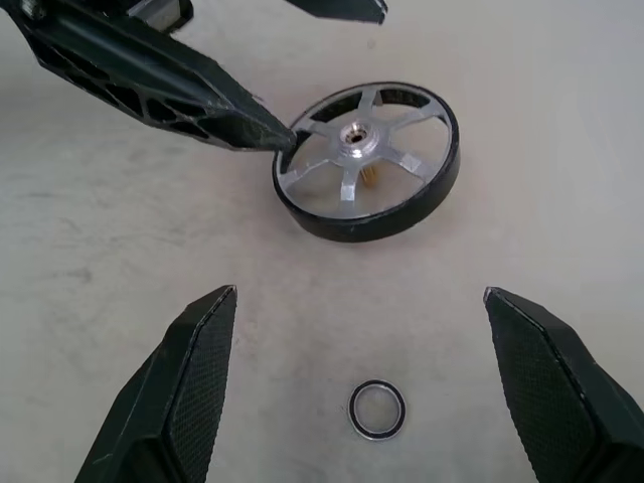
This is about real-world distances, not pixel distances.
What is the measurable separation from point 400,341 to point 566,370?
2.79 inches

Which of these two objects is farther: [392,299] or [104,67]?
[392,299]

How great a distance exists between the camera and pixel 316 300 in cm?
15.4

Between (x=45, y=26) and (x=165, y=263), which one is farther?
(x=165, y=263)

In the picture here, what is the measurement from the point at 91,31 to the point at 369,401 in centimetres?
13.8

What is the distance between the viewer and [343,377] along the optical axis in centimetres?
13.8

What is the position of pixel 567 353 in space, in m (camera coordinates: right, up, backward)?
(0.047, -0.021, -0.073)

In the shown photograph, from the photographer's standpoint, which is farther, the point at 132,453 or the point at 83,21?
the point at 83,21

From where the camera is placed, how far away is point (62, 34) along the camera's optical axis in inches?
4.11

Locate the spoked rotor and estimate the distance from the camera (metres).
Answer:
[366,162], 0.150 metres

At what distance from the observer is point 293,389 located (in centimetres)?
13.9

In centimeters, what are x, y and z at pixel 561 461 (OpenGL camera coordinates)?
(4.3, -3.9, -6.8)

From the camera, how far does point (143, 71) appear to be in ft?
0.346

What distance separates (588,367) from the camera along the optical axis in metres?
0.071

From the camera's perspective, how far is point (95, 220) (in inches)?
8.29

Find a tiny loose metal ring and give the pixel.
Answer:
(377,411)

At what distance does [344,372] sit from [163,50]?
0.114 m

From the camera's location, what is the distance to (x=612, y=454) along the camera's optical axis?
0.201ft

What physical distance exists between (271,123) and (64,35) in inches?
2.30
